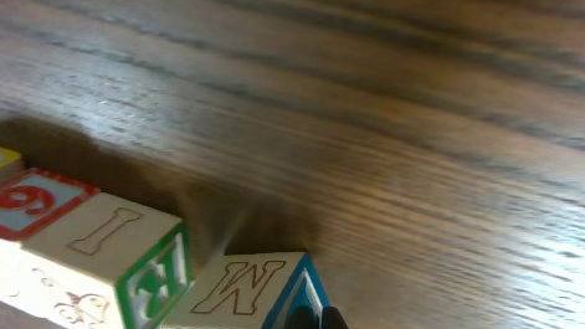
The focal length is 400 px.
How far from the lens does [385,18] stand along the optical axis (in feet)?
0.248

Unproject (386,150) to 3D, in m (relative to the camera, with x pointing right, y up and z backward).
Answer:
(0.021, 0.003, -0.087)

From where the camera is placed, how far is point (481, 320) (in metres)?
0.097

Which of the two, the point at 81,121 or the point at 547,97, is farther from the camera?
the point at 81,121

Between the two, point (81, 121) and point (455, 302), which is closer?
point (455, 302)

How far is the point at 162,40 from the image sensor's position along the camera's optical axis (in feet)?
0.321

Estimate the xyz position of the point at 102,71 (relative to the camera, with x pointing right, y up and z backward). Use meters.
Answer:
(-0.050, 0.024, -0.109)

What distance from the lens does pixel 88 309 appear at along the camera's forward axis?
0.108 metres

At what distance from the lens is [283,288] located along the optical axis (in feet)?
0.317

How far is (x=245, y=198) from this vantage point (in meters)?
0.109

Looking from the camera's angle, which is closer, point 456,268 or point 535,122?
point 535,122

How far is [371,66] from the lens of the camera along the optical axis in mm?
81

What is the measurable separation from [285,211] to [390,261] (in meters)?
0.030

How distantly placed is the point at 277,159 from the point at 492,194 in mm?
49

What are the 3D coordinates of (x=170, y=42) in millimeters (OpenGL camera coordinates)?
(-28, 29, -97)

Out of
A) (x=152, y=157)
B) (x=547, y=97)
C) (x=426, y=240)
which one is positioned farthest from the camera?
(x=152, y=157)

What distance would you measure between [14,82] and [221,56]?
7.4 cm

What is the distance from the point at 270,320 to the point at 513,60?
0.073 meters

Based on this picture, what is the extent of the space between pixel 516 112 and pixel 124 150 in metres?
0.102

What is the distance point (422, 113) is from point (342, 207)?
0.102 feet

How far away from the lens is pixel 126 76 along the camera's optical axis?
0.107 m

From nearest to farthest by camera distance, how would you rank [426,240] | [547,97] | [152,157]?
[547,97]
[426,240]
[152,157]

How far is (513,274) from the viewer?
8.8cm
